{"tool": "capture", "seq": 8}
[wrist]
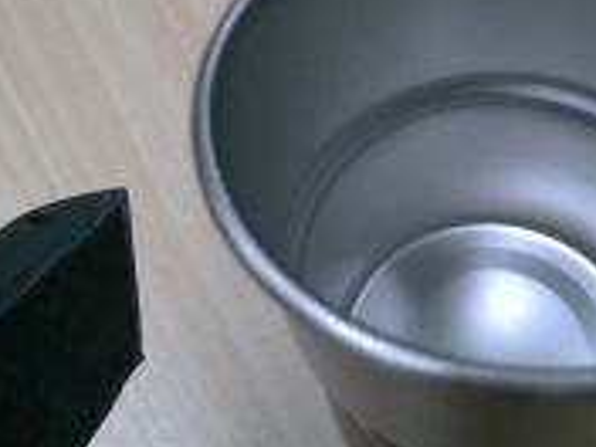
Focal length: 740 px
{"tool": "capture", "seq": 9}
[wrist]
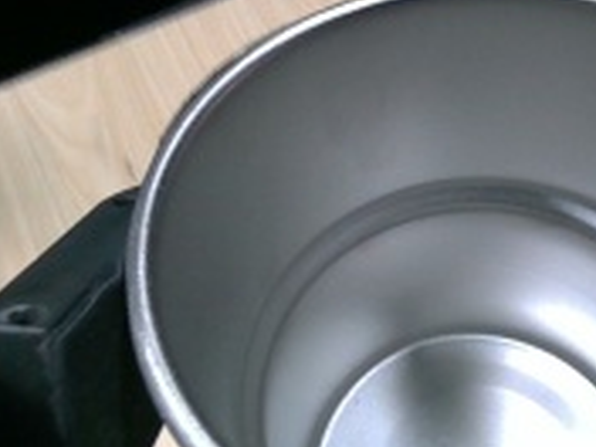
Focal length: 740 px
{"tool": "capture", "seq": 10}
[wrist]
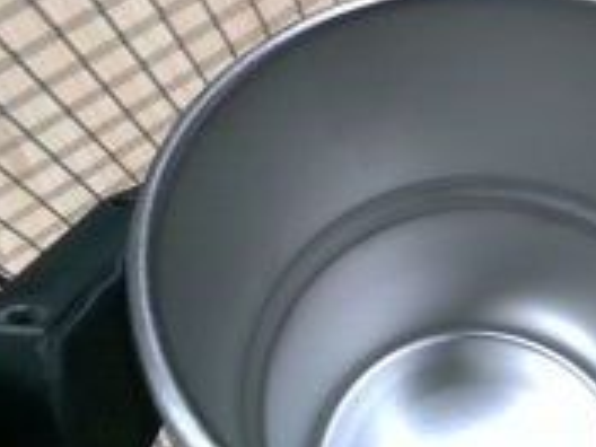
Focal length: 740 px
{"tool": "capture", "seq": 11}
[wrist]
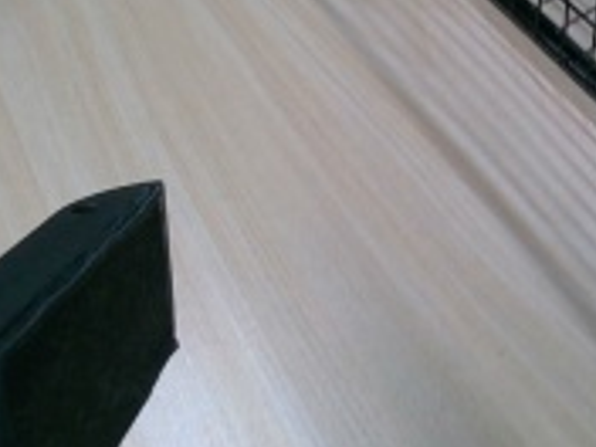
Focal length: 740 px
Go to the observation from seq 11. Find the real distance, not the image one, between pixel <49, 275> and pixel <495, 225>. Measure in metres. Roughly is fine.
0.16

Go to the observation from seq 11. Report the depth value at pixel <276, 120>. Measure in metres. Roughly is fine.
0.25

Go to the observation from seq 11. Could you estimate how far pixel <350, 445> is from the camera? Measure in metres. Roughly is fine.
0.19

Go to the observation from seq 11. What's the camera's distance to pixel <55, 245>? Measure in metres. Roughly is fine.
0.08

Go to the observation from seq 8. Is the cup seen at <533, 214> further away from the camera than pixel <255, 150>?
Yep.

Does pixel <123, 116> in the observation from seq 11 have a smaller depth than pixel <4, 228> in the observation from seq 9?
Yep.

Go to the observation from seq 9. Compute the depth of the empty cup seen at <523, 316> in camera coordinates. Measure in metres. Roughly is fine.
0.11

